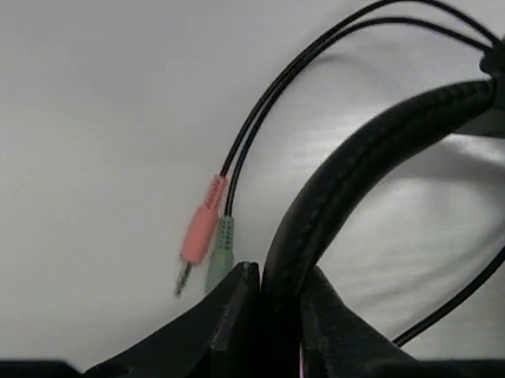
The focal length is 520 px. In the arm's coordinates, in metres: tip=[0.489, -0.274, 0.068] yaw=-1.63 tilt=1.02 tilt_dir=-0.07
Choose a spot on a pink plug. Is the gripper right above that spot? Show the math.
Pink plug: at (199, 238)
Where the gripper would land: (276, 273)
Gap right in the picture ≈ -0.030 m
Gap up in the picture ≈ 0.014 m
Picture right, in the arm's axes = (cos(yaw), sin(yaw)) = (cos(-1.63), sin(-1.63)) = (-0.059, -0.998)
Picture up, in the arm's axes = (-sin(yaw), cos(yaw)) = (0.998, -0.059)
Move = gap right · picture right + gap up · picture up = -0.030 · (-0.059, -0.998) + 0.014 · (0.998, -0.059) = (0.016, 0.029) m
Target = tip + move = (0.489, -0.274) + (0.016, 0.029) = (0.505, -0.245) m
Distance to move = √(0.016² + 0.029²) = 0.033 m
Lined up (within 0.02 m)? 0.033 ≥ 0.02, so no
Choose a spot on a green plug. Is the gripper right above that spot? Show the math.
Green plug: at (221, 257)
Where the gripper would land: (276, 273)
Gap right in the picture ≈ -0.021 m
Gap up in the picture ≈ 0.007 m
Picture right, in the arm's axes = (cos(yaw), sin(yaw)) = (cos(-1.63), sin(-1.63)) = (-0.059, -0.998)
Picture up, in the arm's axes = (-sin(yaw), cos(yaw)) = (0.998, -0.059)
Move = gap right · picture right + gap up · picture up = -0.021 · (-0.059, -0.998) + 0.007 · (0.998, -0.059) = (0.008, 0.021) m
Target = tip + move = (0.489, -0.274) + (0.008, 0.021) = (0.497, -0.253) m
Distance to move = √(0.008² + 0.021²) = 0.022 m
Lined up (within 0.02 m)? 0.022 ≥ 0.02, so no
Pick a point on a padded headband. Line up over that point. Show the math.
Padded headband: at (373, 149)
Where the gripper would land: (276, 273)
Gap right in the picture ≈ 0.025 m
Gap up in the picture ≈ 0.030 m
Picture right, in the arm's axes = (cos(yaw), sin(yaw)) = (cos(-1.63), sin(-1.63)) = (-0.059, -0.998)
Picture up, in the arm's axes = (-sin(yaw), cos(yaw)) = (0.998, -0.059)
Move = gap right · picture right + gap up · picture up = 0.025 · (-0.059, -0.998) + 0.030 · (0.998, -0.059) = (0.028, -0.027) m
Target = tip + move = (0.489, -0.274) + (0.028, -0.027) = (0.517, -0.301) m
Distance to move = √(0.028² + (-0.027)²) = 0.039 m
Lined up before moving (within 0.02 m)? 0.039 ≥ 0.02, so no
